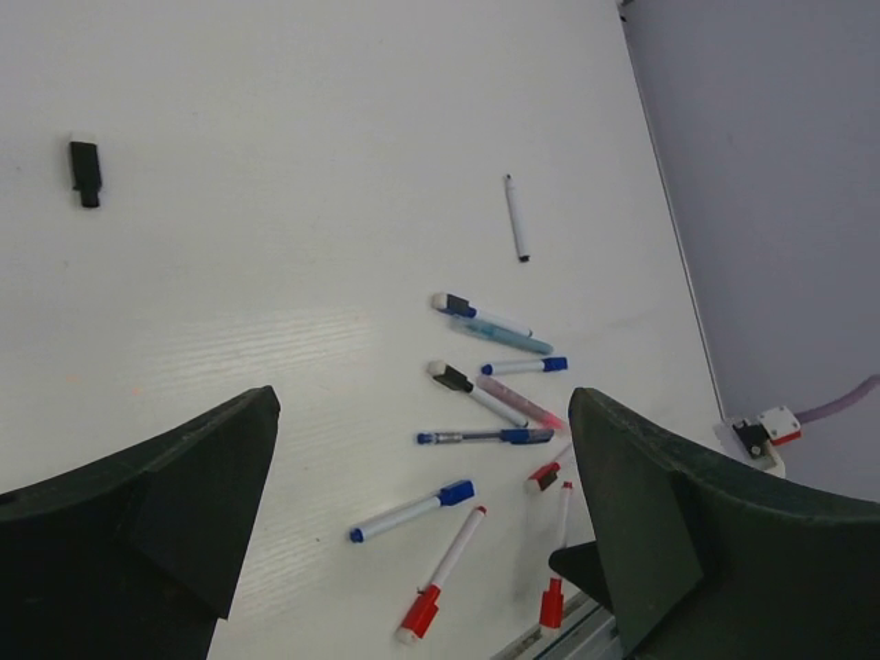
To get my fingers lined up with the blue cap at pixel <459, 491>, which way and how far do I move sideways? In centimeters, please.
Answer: Approximately 1.8 cm right.
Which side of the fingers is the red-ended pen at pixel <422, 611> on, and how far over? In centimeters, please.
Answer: 0.8 cm left to line up with the red-ended pen at pixel <422, 611>.
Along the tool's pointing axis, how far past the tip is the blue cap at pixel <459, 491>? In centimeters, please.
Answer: Looks like 8.2 cm.
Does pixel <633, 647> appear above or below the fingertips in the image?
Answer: Pixel <633, 647> appears below the fingertips in the image.
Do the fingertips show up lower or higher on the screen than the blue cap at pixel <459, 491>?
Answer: In the image, the fingertips appear higher than the blue cap at pixel <459, 491>.
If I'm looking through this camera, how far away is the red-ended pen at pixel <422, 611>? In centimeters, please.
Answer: Maybe 36.1 cm.
